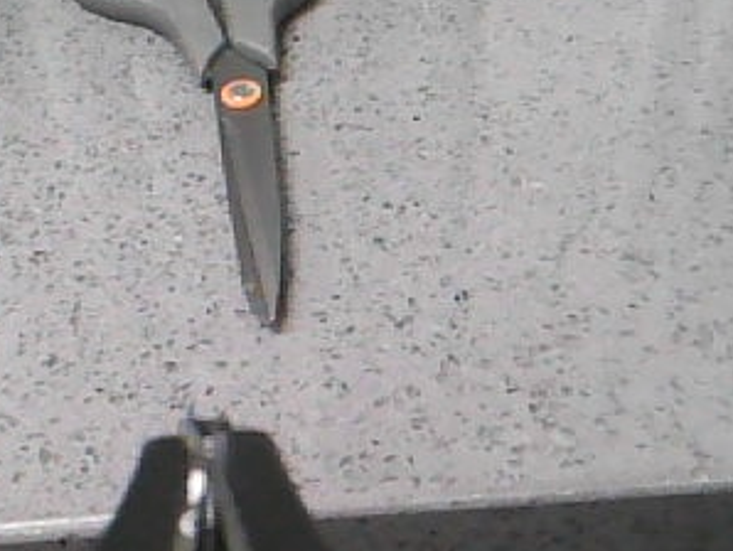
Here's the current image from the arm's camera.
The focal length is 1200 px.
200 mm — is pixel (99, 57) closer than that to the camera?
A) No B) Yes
A
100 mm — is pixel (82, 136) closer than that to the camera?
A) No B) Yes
A
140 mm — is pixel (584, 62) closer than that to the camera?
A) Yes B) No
B
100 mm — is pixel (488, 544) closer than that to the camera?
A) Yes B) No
B
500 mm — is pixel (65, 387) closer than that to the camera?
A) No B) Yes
B
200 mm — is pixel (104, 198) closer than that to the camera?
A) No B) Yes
A
